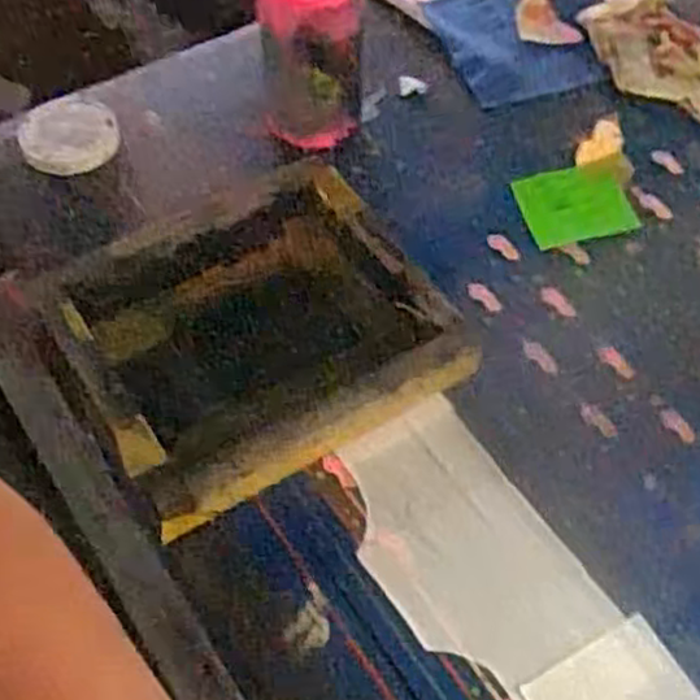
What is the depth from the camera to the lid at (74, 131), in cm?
88.5
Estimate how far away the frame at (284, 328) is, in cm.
74.8
